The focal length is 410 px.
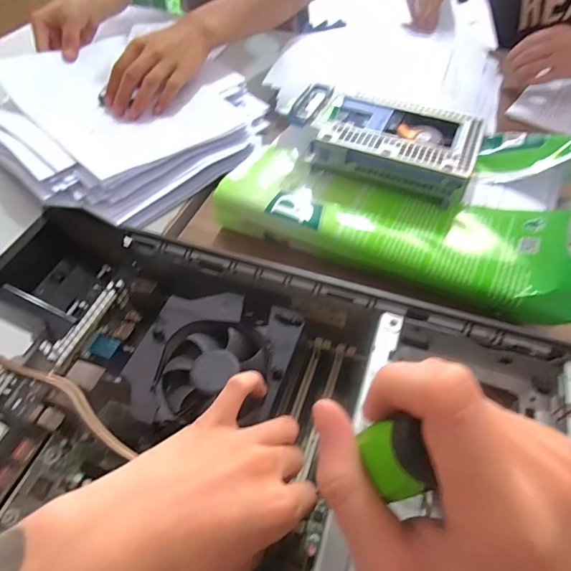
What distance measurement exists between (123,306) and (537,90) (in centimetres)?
74.3

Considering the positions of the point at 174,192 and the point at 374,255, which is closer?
the point at 374,255

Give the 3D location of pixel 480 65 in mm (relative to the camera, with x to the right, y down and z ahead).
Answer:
(316, -356, 671)

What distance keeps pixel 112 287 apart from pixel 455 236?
321 millimetres

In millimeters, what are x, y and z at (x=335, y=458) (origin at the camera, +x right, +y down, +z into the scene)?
(18, 62, 150)

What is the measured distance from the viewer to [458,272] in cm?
37.4

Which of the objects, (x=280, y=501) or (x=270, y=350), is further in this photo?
(x=270, y=350)

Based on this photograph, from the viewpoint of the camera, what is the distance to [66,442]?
1.064 feet

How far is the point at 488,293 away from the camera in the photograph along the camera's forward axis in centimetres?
36.5

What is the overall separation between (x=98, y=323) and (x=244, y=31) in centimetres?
50.5

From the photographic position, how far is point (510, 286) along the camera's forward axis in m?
0.36

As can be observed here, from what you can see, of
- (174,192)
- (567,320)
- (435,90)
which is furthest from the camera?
(435,90)

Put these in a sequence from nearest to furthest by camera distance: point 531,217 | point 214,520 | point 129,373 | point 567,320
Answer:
1. point 214,520
2. point 129,373
3. point 567,320
4. point 531,217

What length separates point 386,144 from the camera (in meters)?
0.42

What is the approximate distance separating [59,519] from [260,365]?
0.15 metres

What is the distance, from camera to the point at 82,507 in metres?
0.19

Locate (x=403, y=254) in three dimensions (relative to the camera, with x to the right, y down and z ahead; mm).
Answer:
(111, -29, 390)

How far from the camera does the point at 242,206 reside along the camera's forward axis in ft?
1.43

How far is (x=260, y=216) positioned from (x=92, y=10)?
54.7cm

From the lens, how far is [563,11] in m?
0.80

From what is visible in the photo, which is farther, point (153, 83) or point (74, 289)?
point (153, 83)

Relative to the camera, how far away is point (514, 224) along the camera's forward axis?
0.40m

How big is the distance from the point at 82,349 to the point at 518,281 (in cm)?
37.8
